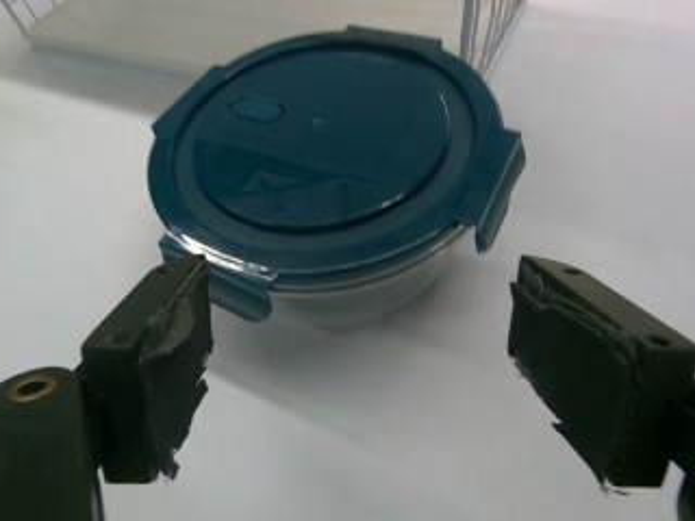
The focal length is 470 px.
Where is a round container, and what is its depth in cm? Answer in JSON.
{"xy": [339, 157], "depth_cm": 19.1}
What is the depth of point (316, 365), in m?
0.217
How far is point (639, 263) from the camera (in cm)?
22.1
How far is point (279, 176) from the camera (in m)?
0.189
